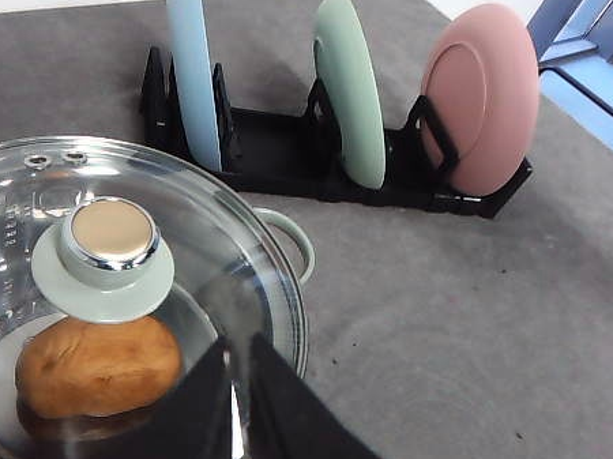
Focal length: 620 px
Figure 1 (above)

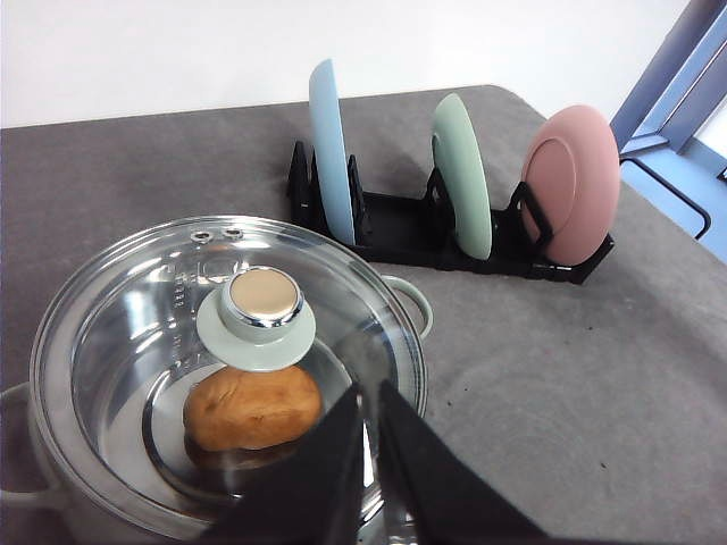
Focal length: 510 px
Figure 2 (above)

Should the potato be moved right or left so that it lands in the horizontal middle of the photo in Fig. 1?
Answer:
Right.
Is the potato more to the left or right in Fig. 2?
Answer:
Left.
